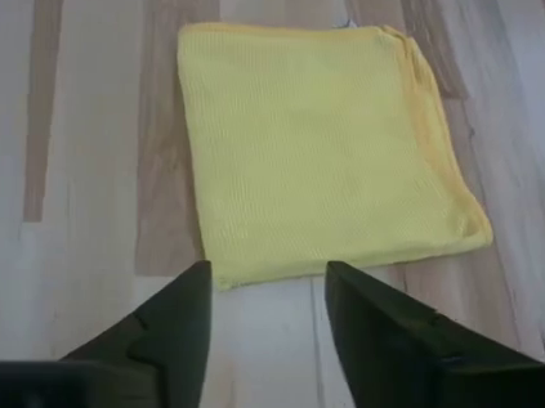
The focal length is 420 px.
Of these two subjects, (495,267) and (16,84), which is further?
(495,267)

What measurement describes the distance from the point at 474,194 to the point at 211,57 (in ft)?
0.60

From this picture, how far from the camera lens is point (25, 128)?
19.9cm

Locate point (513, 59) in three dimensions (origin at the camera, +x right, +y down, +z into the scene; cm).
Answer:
(17.7, -10.7, 32.7)

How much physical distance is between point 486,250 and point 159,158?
0.20 meters

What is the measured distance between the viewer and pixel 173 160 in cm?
21.9

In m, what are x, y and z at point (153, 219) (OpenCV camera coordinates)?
(-0.060, 0.008, 0.205)

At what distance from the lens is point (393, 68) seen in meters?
0.28

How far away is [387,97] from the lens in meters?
0.27

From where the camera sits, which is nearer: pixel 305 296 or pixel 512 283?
pixel 305 296

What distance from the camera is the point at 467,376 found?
0.188 feet

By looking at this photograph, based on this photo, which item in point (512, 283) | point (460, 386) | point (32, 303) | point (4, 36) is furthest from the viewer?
point (512, 283)

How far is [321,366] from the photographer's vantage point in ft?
0.69

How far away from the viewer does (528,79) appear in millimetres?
325

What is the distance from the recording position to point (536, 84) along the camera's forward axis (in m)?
0.33

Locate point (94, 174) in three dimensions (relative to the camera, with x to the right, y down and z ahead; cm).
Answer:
(-9.0, -1.5, 20.3)

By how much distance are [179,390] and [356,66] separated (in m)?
0.24

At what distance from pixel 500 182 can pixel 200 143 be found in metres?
0.20

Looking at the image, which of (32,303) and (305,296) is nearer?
(32,303)

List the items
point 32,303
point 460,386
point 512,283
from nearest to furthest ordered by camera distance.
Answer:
point 460,386
point 32,303
point 512,283

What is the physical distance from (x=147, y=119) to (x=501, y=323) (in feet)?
0.76

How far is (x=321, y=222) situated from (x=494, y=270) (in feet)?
0.38

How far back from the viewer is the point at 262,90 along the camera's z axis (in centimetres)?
23.7
